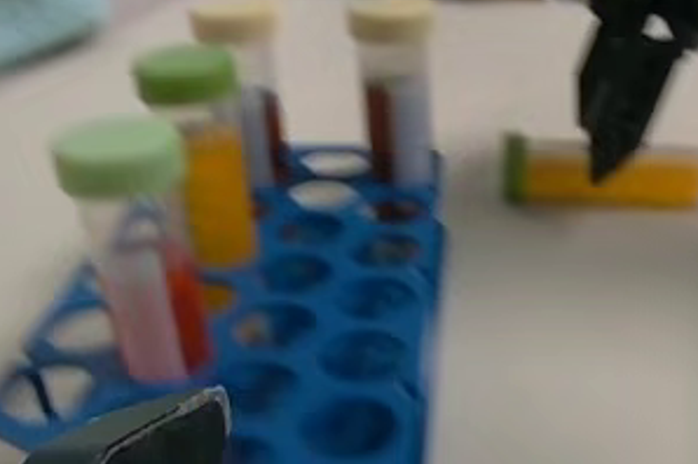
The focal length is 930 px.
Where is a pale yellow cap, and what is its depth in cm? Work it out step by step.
Position in the image: (380, 19)
Opposite edges: (350, 17), (432, 17)
Size in pixels = 432 - 350 = 82 px
Actual size ≈ 3.2 cm
Depth = focal length × actual size / size in pixels = 930 × 3.2 / 82 = 36.3 cm
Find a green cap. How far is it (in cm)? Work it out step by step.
Position in the image: (108, 155)
Opposite edges: (55, 164), (181, 151)
Size in pixels = √((181 - 55)² + (164 - 151)²) = 127 px
Actual size ≈ 3.2 cm
Depth = focal length × actual size / size in pixels = 930 × 3.2 / 127 = 23.4 cm
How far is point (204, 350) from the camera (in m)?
0.283
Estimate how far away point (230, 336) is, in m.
0.298
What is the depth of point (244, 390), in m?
0.283
